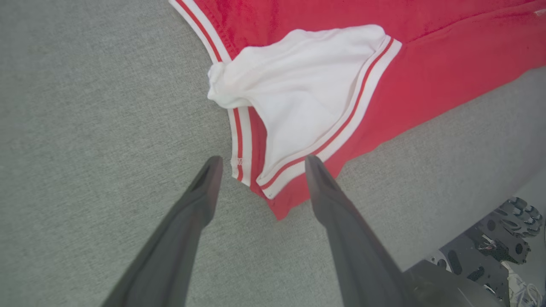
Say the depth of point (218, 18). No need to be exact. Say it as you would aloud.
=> seven inches
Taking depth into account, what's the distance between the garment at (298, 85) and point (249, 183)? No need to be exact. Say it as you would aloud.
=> three inches
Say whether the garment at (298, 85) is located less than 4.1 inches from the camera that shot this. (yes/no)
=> no
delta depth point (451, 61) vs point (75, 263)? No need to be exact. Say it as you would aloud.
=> two inches
